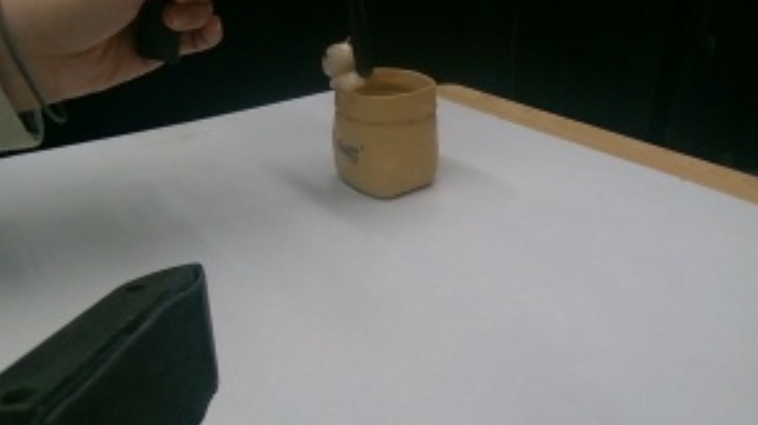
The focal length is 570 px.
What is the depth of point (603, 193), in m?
0.427
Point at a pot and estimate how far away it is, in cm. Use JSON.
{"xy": [385, 133], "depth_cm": 39.1}
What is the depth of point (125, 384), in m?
0.065
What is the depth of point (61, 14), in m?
0.291
